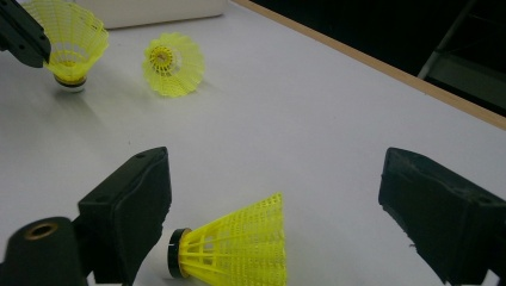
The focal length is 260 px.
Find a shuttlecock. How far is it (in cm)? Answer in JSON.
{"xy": [173, 64], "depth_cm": 28.0}
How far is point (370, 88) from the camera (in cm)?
36.1
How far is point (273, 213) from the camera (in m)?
0.126
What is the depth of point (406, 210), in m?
0.083
